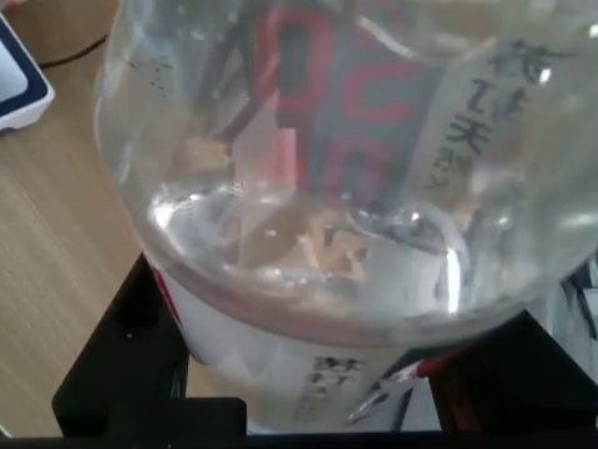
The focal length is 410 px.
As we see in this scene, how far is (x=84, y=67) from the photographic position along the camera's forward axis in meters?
0.43

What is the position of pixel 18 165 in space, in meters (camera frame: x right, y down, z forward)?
(-0.275, -0.058, 0.370)

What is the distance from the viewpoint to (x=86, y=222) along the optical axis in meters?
0.41

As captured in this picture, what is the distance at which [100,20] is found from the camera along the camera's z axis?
0.46 meters

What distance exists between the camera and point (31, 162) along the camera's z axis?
38.0cm

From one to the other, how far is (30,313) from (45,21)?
1.015ft

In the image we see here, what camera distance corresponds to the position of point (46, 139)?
394 millimetres

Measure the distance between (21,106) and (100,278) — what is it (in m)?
0.19

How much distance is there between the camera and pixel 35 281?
36.7cm

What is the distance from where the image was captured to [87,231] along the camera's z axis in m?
0.41

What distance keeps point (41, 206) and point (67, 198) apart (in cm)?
2.8

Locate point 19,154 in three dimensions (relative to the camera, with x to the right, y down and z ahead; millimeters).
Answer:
(-276, -70, 372)

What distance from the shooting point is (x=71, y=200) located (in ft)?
1.33

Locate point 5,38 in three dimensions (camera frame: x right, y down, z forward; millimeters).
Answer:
(-251, -160, 320)

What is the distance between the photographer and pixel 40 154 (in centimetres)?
38.7
